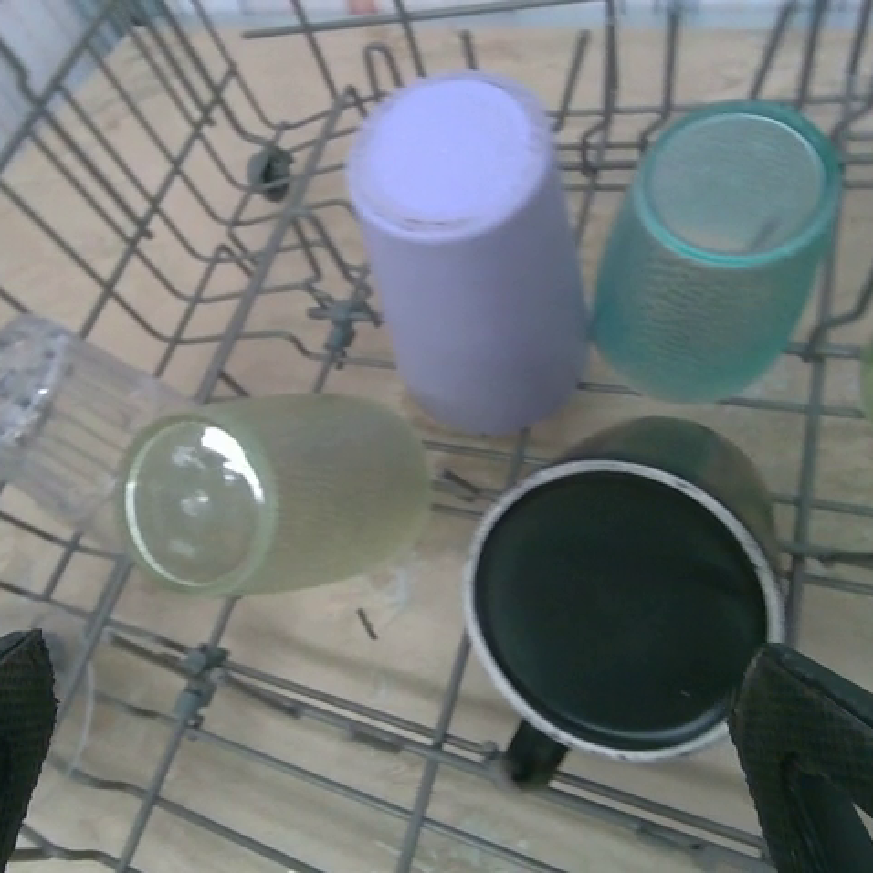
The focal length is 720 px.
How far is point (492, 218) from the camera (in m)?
0.201
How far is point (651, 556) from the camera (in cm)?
17.9
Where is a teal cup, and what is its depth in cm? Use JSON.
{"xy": [713, 247], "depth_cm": 20.8}
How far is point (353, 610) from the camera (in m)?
0.335
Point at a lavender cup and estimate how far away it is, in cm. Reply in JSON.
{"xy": [475, 256], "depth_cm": 20.8}
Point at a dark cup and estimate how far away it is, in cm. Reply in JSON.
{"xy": [623, 612], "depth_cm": 18.4}
